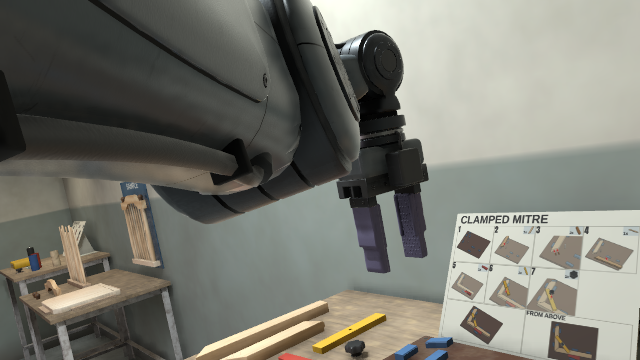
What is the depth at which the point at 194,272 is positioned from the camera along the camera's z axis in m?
2.824

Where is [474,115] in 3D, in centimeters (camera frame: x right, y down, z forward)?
(37.2, -15.5, 126.3)

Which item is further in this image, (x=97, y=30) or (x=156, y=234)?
(x=156, y=234)

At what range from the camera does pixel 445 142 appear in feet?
4.417

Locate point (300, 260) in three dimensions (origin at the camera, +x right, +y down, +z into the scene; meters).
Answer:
(-0.074, 0.304, 1.986)

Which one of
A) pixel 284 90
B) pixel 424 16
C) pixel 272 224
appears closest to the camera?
pixel 284 90

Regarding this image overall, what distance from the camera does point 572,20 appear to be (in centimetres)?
104.3

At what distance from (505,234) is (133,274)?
3006 mm

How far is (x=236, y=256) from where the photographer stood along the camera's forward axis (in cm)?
239.7

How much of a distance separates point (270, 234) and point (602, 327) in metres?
1.377

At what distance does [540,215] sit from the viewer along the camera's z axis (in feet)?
3.630

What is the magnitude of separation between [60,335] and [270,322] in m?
1.813

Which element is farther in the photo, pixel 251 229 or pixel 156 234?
pixel 156 234

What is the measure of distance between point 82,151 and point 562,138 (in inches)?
45.86

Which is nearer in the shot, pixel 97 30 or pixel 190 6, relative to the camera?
pixel 97 30

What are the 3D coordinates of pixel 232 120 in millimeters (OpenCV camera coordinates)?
(-24, -16, 142)

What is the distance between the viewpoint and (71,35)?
72mm

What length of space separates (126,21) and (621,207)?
3.762 ft

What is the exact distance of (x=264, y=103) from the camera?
159mm

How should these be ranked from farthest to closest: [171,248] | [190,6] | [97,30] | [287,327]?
[171,248] → [287,327] → [190,6] → [97,30]

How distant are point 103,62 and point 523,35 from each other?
46.62 inches

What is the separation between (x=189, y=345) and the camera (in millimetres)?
3104

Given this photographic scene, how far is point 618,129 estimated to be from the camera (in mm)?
1016
